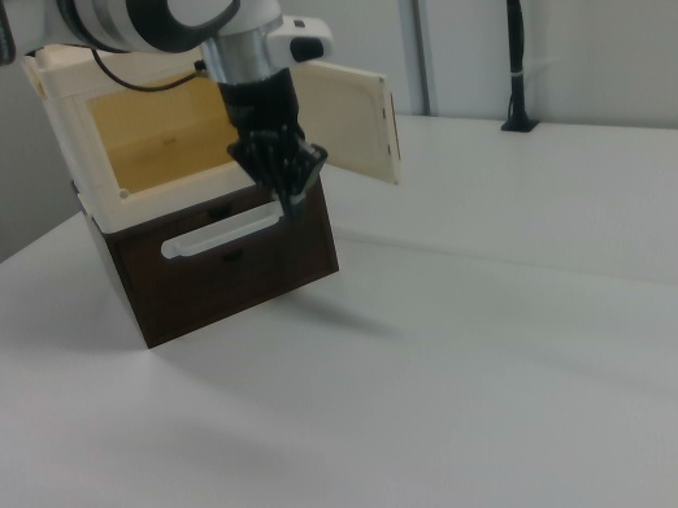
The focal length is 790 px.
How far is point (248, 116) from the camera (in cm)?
80.2
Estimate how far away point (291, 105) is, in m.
0.817
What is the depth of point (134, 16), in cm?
65.5
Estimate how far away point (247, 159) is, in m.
0.887
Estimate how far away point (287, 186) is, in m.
0.870
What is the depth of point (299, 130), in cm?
83.4
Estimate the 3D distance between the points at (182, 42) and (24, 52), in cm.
14.1
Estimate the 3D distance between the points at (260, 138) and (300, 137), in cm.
4.7
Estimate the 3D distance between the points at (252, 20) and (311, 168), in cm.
15.9
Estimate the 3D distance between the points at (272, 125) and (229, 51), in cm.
8.6
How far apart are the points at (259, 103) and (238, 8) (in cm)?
9.6
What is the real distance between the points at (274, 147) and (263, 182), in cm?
6.7
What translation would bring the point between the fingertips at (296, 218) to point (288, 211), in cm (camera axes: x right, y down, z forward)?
-0.6, -0.7, -1.8
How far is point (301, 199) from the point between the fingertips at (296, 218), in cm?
3.1
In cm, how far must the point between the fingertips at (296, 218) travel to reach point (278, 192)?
4.2
